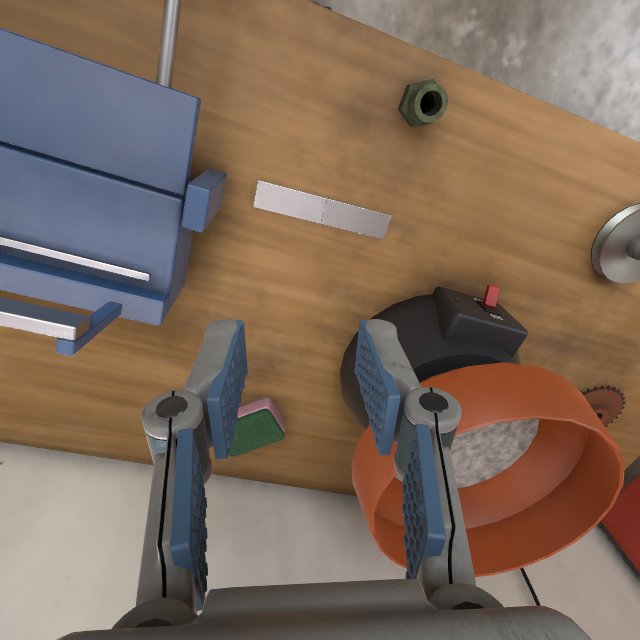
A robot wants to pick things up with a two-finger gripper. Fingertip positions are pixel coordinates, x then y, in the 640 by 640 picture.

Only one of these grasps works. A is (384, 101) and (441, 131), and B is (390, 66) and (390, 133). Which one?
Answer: A

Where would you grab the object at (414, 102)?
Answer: [[415, 137], [421, 67]]

